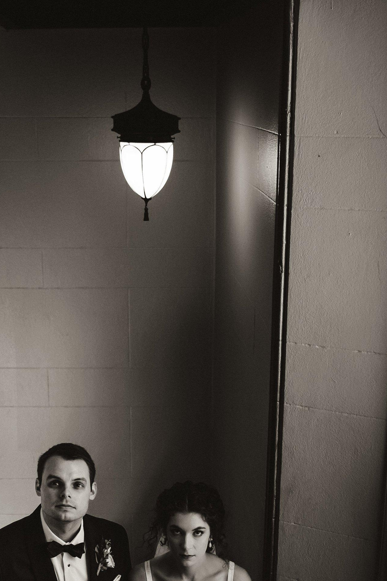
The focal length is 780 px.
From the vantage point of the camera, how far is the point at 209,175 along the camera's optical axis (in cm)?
430

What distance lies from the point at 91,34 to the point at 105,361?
5.63 feet

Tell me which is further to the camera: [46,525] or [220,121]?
[220,121]

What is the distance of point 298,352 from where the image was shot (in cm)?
286

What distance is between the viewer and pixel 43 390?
439cm

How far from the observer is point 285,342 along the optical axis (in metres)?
2.86

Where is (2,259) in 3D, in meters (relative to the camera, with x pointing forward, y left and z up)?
(4.27, 1.04, 0.17)

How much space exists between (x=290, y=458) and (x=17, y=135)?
2.31 metres

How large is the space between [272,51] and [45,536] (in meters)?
1.94

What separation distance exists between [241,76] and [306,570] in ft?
6.95

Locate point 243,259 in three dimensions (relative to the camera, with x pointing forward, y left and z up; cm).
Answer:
(360, -22, 14)

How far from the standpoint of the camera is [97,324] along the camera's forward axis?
4.36 metres

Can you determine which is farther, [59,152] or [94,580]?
[59,152]

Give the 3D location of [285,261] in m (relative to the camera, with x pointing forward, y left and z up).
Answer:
(2.83, -0.32, 0.10)

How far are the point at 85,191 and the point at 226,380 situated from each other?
1261mm

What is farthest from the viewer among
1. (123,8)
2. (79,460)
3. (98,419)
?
(98,419)

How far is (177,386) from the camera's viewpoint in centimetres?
447

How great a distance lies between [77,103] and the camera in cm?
419

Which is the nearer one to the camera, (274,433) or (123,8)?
(274,433)

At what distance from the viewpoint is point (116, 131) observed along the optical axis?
11.6 ft

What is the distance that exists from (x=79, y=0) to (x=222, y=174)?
113cm

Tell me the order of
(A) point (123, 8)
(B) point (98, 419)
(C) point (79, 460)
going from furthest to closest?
(B) point (98, 419) → (A) point (123, 8) → (C) point (79, 460)

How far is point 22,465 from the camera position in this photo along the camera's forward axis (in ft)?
14.5
